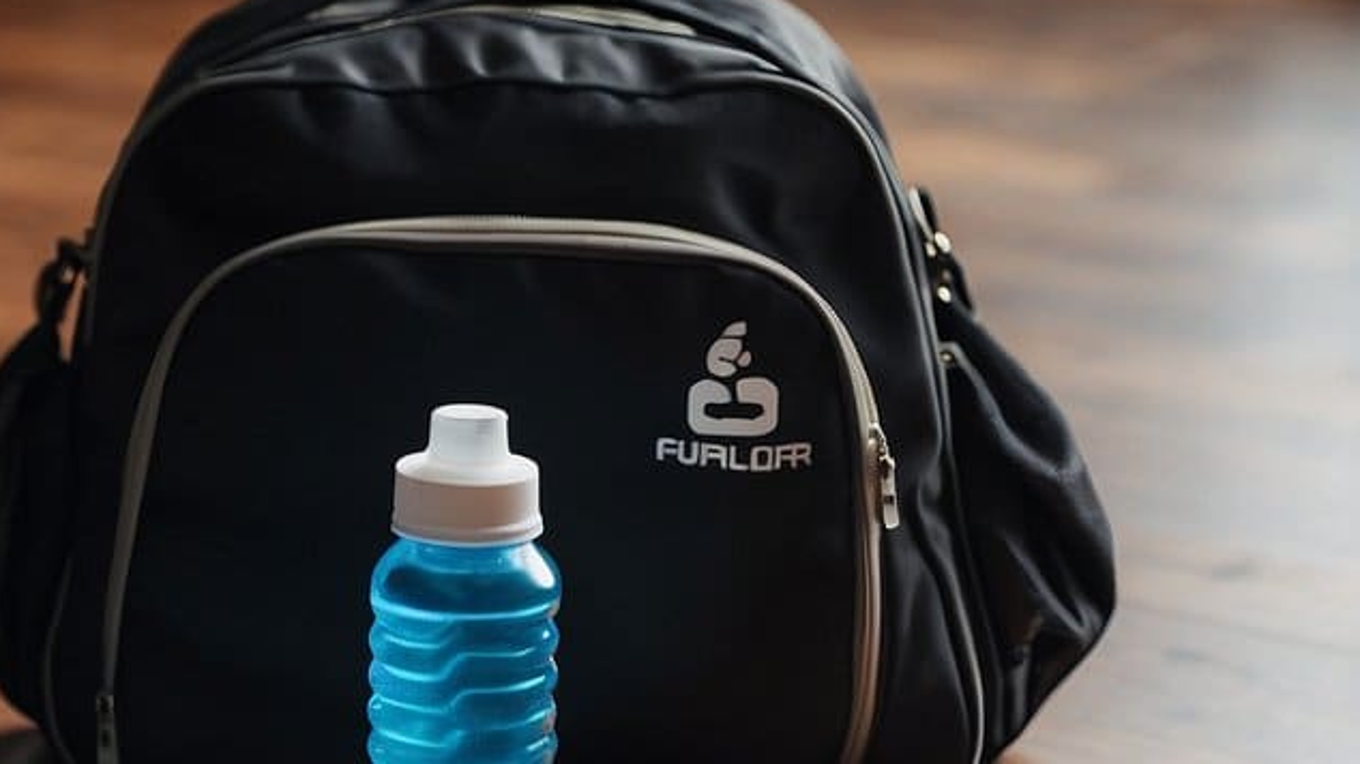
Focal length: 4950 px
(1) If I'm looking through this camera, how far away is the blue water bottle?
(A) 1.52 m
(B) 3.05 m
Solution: A
